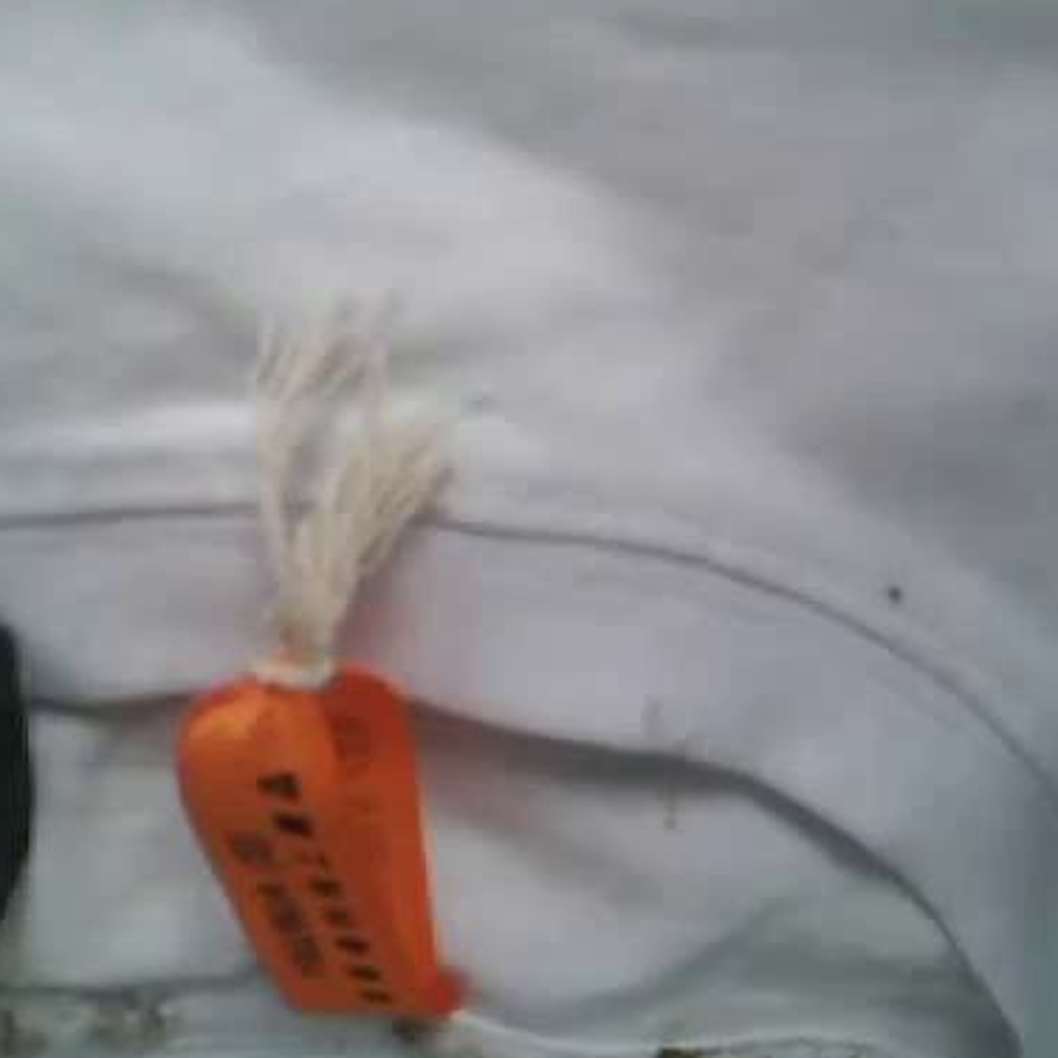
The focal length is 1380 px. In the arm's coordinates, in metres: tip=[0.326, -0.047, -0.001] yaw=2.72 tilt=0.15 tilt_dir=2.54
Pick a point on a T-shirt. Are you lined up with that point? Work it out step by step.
T-shirt: at (895, 176)
Going straight down, the gripper lands at: (566, 650)
Gap right in the image ≈ 0.029 m
Gap up in the image ≈ 0.045 m
Image right, in the arm's axes = (cos(yaw), sin(yaw)) = (cos(2.72), sin(2.72)) = (-0.912, 0.409)
Image up, in the arm's axes = (-sin(yaw), cos(yaw)) = (-0.409, -0.912)
Move = gap right × image right + gap up × image up = 0.029 × (-0.912, 0.409) + 0.045 × (-0.409, -0.912) = (-0.045, -0.029) m
Target = tip + move = (0.326, -0.047) + (-0.045, -0.029) = (0.281, -0.076) m
Length of the move = √((-0.045)² + (-0.029)²) = 0.054 m
Lined up (within 0.02 m)? 0.054 ≥ 0.02, so no
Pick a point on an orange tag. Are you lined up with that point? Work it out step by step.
Orange tag: at (300, 777)
Going straight down, the gripper lands at: (566, 650)
Gap right in the image ≈ -0.024 m
Gap up in the image ≈ 0.005 m, after correcting for the viewing angle (in raw pixels, the point is below the landing spot)
Image right, in the arm's axes = (cos(yaw), sin(yaw)) = (cos(2.72), sin(2.72)) = (-0.912, 0.409)
Image up, in the arm's axes = (-sin(yaw), cos(yaw)) = (-0.409, -0.912)
Move = gap right × image right + gap up × image up = -0.024 × (-0.912, 0.409) + 0.005 × (-0.409, -0.912) = (0.020, -0.014) m
Target = tip + move = (0.326, -0.047) + (0.020, -0.014) = (0.346, -0.061) m
Length of the move = √(0.020² + (-0.014)²) = 0.024 m
Lined up (within 0.02 m)? 0.024 ≥ 0.02, so no
